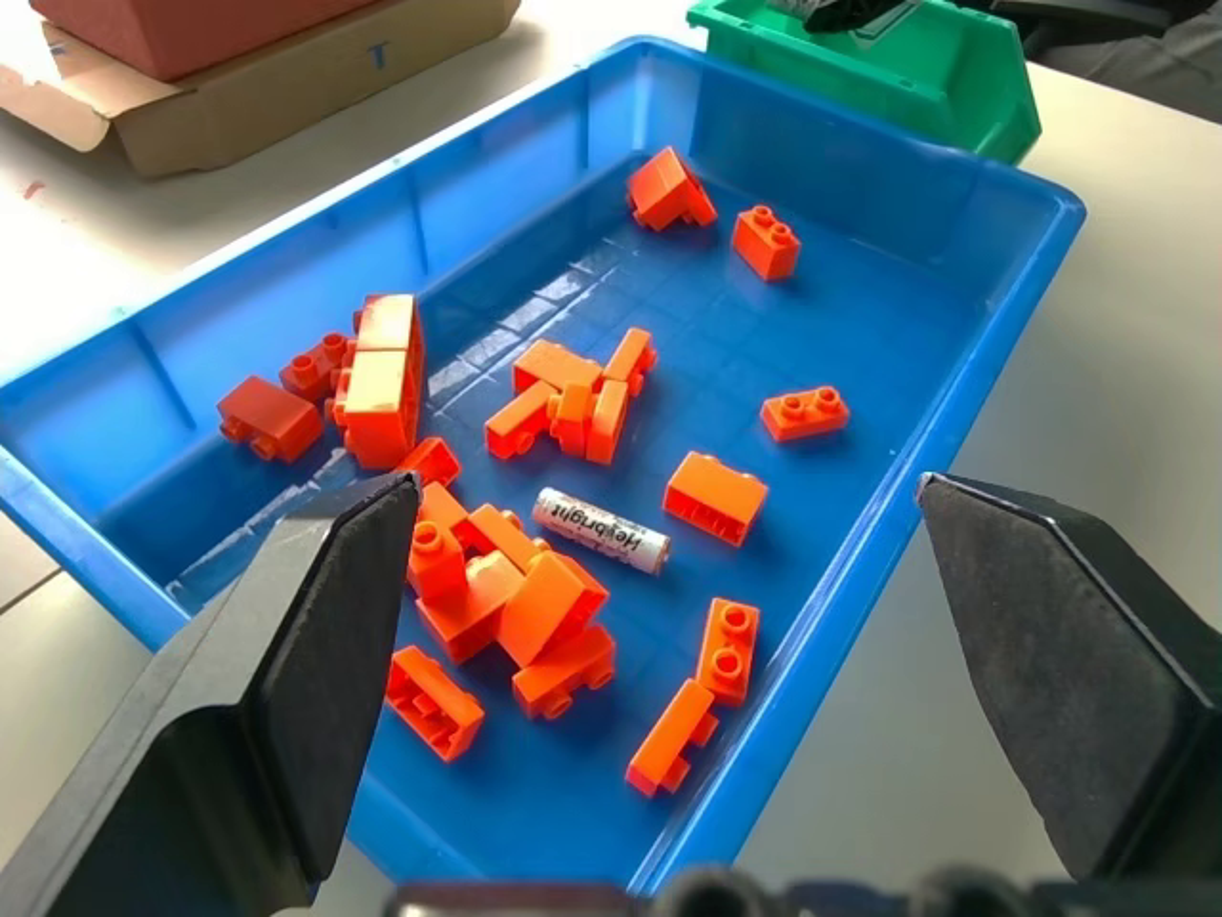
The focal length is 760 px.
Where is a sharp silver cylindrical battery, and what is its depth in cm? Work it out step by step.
Position in the image: (569, 516)
Edges: (535, 503), (665, 558)
Size in pixels = √((665 - 535)² + (558 - 503)²) = 141 px
Physical size ≈ 4.5 cm
Depth = focal length × physical size / size in pixels = 760 × 4.5 / 141 = 24.3 cm
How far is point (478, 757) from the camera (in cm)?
19.9
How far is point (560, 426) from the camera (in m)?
0.252
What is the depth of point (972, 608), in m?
0.085
